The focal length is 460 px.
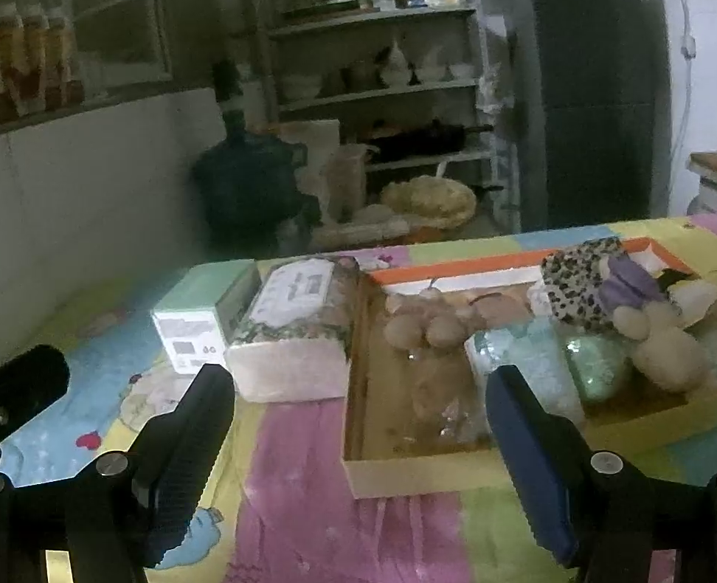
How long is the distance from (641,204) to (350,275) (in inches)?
83.53

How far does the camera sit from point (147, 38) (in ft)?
3.390

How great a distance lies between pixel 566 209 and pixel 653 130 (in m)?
0.616

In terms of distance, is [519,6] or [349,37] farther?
[349,37]

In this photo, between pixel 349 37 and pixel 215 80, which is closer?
pixel 215 80

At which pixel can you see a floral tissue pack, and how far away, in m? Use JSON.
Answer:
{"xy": [293, 330], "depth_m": 0.304}

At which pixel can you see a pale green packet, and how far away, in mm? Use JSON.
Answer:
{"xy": [595, 367], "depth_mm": 239}

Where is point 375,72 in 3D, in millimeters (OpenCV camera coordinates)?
(78, -1000, 1920)

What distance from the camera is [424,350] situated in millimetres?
278

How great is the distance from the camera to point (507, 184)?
2.251m

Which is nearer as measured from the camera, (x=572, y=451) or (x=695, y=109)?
(x=572, y=451)

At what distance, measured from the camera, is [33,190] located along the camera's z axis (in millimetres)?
523

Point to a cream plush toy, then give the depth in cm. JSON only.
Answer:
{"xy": [665, 356], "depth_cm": 21.3}

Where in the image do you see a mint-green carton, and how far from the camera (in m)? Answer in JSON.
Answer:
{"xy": [204, 319], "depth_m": 0.338}

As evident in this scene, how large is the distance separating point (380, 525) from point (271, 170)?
98.9cm

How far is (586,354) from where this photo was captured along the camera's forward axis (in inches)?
9.71

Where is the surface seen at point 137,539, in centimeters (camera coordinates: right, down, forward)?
(-3.9, 4.4, 6.5)

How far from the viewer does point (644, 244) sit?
0.388 meters

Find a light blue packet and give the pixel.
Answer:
(529, 367)

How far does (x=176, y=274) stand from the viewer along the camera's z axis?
592 mm

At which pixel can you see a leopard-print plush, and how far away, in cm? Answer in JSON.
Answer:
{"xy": [577, 283], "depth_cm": 30.7}

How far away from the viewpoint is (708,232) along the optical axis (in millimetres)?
448

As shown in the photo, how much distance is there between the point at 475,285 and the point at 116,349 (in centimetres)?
36.9
